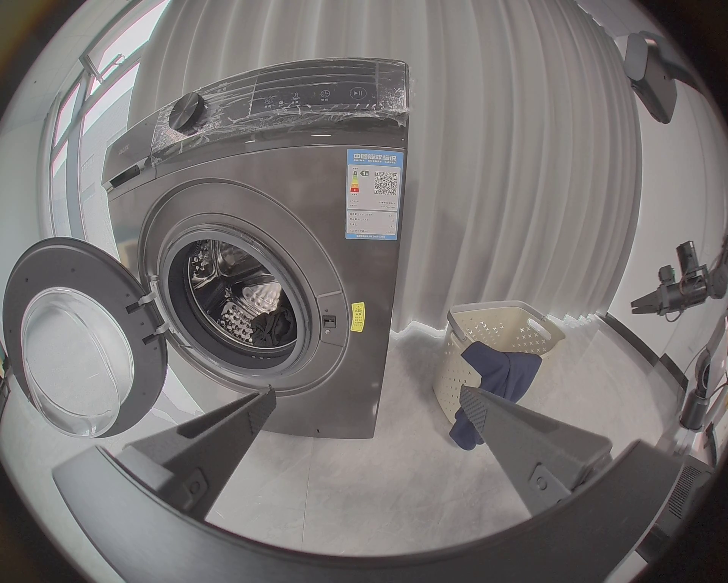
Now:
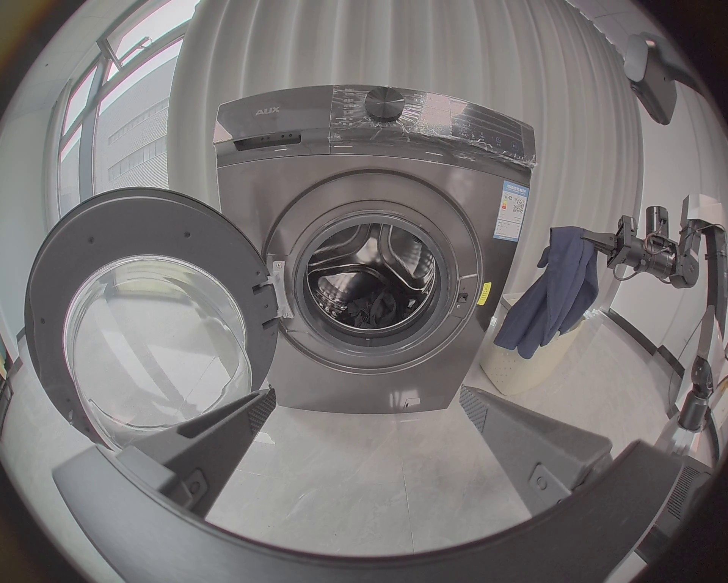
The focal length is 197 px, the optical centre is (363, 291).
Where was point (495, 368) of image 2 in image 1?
[444, 394]
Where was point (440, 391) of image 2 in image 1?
[351, 421]
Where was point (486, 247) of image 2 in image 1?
[338, 253]
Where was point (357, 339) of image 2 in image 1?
[247, 358]
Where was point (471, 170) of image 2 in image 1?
[287, 150]
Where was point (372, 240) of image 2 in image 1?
hidden
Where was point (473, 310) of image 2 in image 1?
[350, 337]
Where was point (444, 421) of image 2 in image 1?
[368, 452]
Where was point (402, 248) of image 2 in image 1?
hidden
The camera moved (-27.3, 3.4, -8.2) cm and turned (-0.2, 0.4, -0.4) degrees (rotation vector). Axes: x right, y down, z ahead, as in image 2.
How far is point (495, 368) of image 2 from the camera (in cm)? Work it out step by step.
Match in image 1: (444, 394)
Lens distortion: too large to triangulate
Depth: about 68.7 cm
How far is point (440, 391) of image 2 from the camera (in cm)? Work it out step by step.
Match in image 1: (351, 421)
Lens distortion: too large to triangulate
Depth: about 54.3 cm
